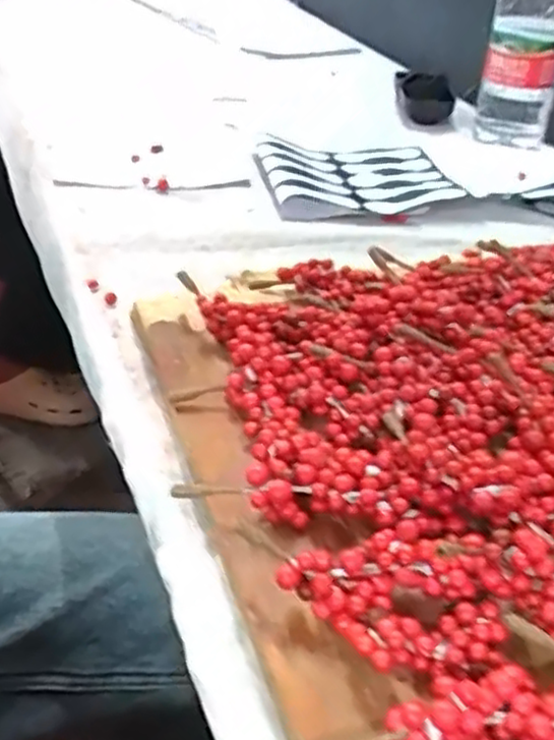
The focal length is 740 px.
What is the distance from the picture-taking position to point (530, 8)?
2.064ft

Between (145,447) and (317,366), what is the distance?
79mm

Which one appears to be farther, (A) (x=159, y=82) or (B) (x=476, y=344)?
(A) (x=159, y=82)

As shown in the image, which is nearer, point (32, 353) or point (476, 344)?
point (476, 344)

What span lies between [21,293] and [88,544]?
93.4 cm

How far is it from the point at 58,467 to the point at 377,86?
853 millimetres

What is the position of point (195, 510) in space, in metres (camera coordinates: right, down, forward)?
(-0.030, 0.053, 0.277)

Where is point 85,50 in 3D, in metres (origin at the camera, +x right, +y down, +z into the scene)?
(-0.270, -0.451, 1.081)

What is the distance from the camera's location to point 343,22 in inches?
42.54

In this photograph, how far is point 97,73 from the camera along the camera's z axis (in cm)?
105.6

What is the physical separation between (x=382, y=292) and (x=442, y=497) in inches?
5.56

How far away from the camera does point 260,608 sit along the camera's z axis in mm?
227

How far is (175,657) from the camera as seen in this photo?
471mm

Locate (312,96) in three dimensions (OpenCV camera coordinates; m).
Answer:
(0.050, -0.372, 1.025)

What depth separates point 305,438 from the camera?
273 mm

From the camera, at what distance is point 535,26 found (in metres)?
0.64

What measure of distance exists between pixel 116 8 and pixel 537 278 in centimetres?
96.0

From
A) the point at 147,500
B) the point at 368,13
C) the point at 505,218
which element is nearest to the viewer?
the point at 147,500

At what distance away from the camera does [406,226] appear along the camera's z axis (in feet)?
1.70

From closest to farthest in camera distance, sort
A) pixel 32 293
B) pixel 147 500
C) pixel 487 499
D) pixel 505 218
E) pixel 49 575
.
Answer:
1. pixel 487 499
2. pixel 147 500
3. pixel 49 575
4. pixel 505 218
5. pixel 32 293

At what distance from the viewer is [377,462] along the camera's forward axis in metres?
0.26

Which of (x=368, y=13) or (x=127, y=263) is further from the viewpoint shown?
(x=368, y=13)

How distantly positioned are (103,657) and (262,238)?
0.28m
